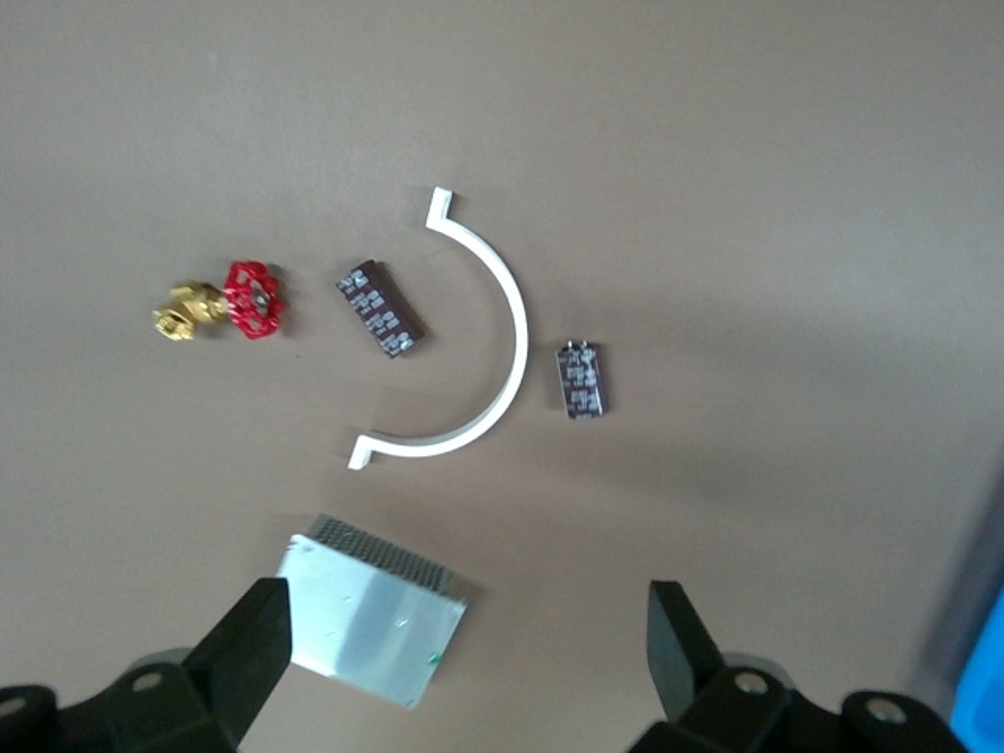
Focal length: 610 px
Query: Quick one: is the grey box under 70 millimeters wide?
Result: No
